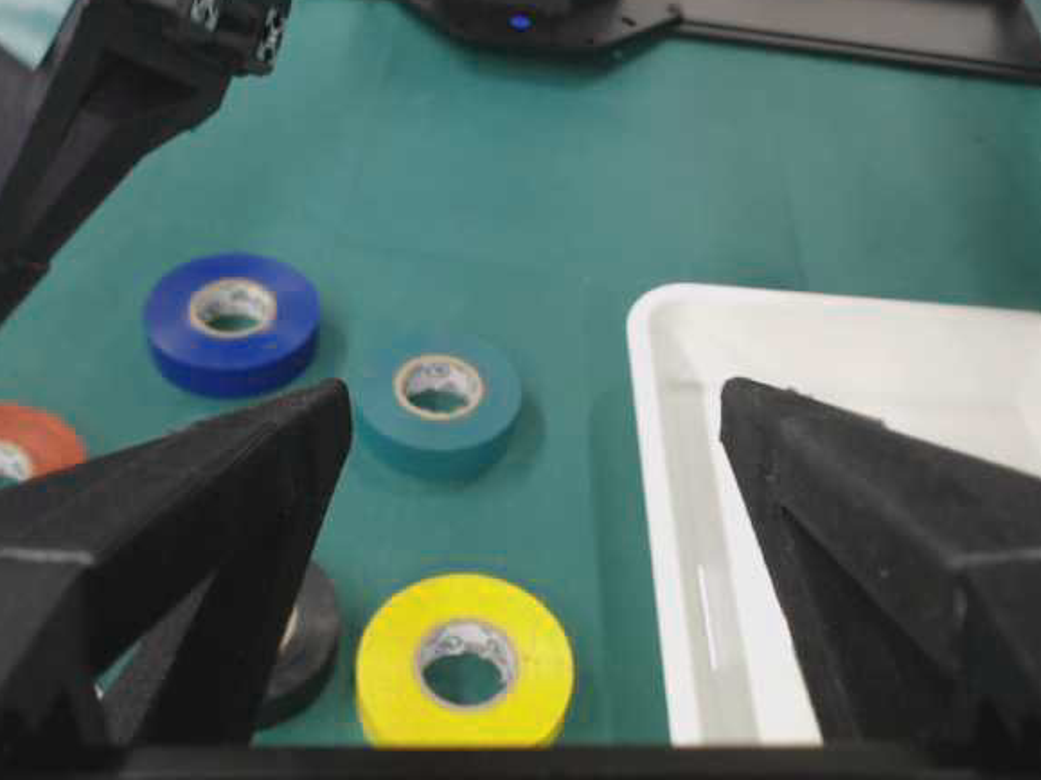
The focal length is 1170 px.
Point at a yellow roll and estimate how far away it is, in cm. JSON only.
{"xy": [462, 613], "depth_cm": 41.3}
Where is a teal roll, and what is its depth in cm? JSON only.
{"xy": [439, 394], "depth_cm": 50.8}
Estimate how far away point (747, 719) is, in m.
0.417
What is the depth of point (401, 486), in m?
0.472
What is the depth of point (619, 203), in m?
0.634
